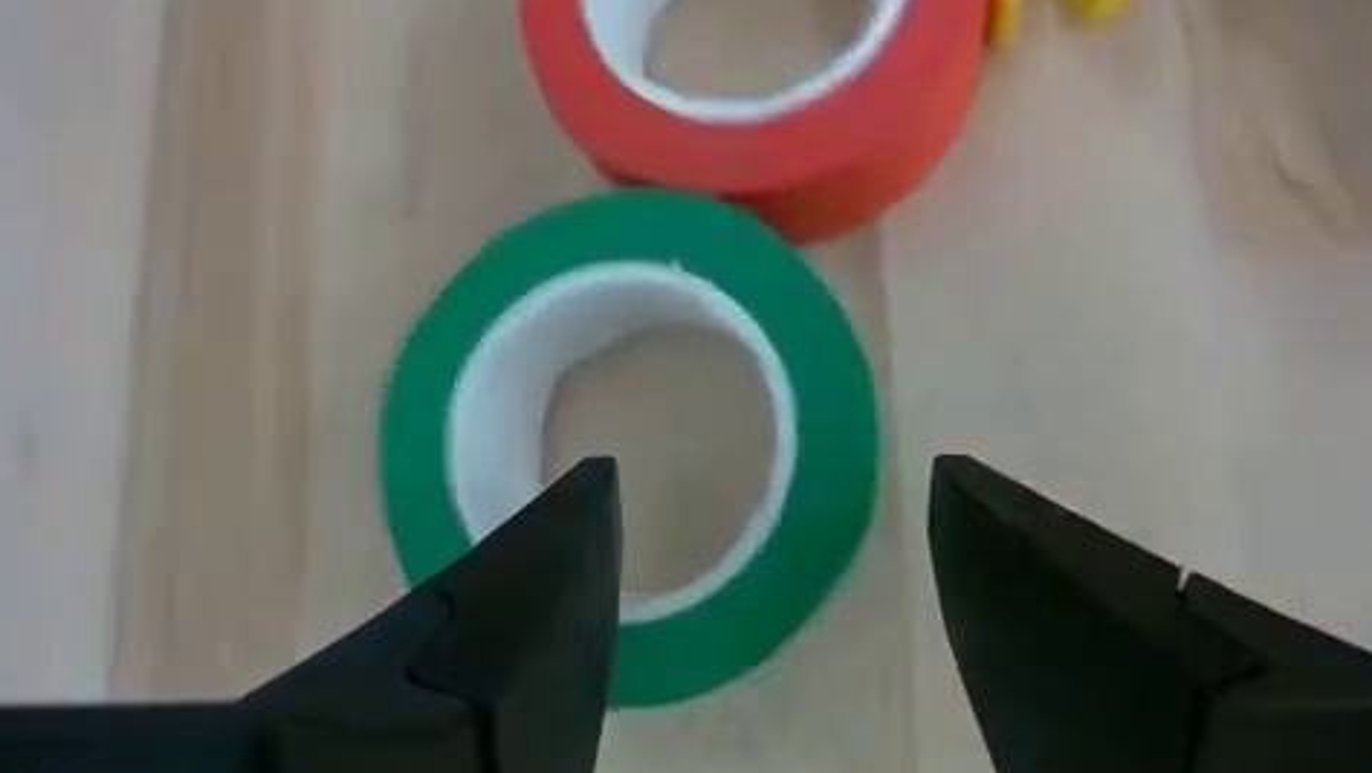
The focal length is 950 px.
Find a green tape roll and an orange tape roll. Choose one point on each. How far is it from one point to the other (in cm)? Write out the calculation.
Green tape roll: pixel (638, 262), depth: about 11.4 cm
Orange tape roll: pixel (811, 151), depth: about 11.5 cm
Offset across the image: about 2.5 cm
Depth offset = 11.5 - 11.4 = 0.1 cm
Straight-line distance = sqrt(offset across the image^2 + depth offset^2) = sqrt(2.5^2 + 0.1^2) = 2.5 cm
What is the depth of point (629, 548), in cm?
13.2
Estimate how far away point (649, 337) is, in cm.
13.8
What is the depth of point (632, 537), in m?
0.132
